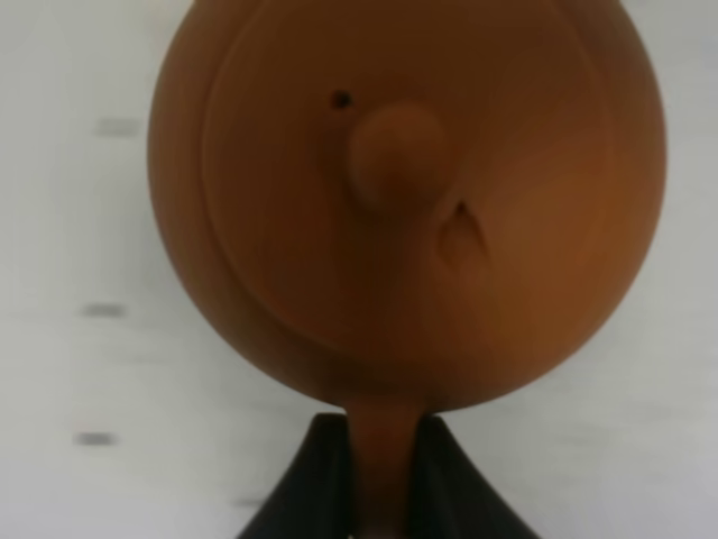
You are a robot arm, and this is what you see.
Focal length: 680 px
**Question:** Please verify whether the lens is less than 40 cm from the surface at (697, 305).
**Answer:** Yes

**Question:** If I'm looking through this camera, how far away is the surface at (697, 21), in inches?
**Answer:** Roughly 7.8 in

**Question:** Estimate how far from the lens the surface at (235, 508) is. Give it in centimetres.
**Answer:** Roughly 26.2 cm

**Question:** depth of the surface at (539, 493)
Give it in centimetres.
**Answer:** Roughly 22.0 cm

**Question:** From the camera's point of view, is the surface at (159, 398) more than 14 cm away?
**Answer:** Yes

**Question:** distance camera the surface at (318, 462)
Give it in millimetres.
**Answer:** Roughly 100 mm

